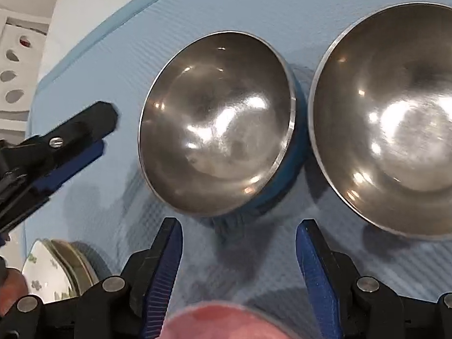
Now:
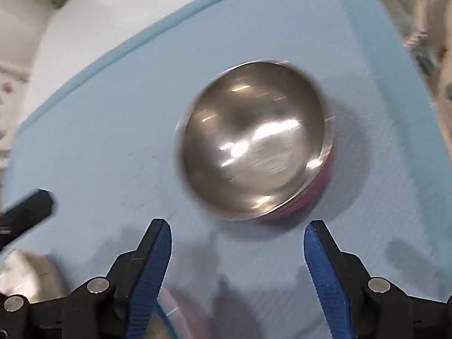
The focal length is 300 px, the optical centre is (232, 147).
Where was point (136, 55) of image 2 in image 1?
out of view
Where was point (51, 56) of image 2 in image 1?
[74, 2]
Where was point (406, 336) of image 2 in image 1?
on the gripper
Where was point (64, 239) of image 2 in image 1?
[100, 223]
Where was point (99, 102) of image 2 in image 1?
[141, 48]
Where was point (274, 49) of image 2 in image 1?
out of view
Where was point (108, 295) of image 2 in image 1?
on the gripper
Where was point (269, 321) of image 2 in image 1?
out of view
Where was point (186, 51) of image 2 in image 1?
out of view
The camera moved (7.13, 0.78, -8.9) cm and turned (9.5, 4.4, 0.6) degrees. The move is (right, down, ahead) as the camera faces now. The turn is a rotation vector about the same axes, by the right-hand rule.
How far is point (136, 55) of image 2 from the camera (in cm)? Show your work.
Same point in image 1: out of view, so can't triangulate
Depth by eye ≈ 43.4 cm
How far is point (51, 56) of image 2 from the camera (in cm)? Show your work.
Same point in image 1: (74, 2)
Lens distortion: too large to triangulate
Depth by eye ≈ 67.1 cm
